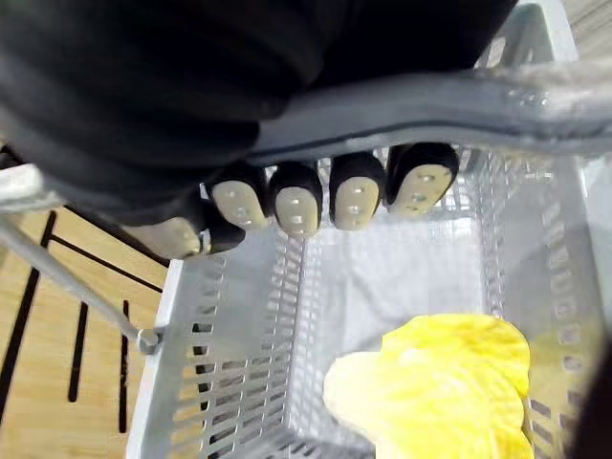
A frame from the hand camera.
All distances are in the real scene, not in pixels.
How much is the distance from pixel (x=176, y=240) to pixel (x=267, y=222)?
Roughly 2.9 centimeters
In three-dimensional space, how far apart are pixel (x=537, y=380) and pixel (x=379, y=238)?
Roughly 20.9 centimeters
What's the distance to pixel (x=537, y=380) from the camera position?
Roughly 16.1 centimeters
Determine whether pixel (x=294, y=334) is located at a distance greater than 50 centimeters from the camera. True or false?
False
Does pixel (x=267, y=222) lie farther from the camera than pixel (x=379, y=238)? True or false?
False
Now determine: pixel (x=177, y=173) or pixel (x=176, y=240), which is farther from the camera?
Pixel (x=176, y=240)
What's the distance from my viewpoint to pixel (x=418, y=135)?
Roughly 6.4 centimeters
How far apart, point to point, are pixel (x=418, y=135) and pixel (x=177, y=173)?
Roughly 5.4 centimeters
